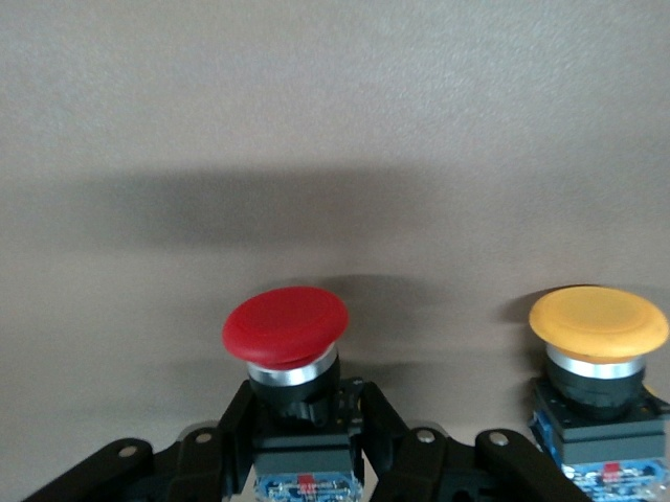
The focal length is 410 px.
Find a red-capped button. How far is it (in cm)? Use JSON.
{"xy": [285, 326], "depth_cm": 11.5}
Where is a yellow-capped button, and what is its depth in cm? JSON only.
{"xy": [597, 324], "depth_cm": 12.1}
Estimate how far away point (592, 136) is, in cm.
13.0
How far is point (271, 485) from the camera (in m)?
0.130
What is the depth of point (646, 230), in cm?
13.8
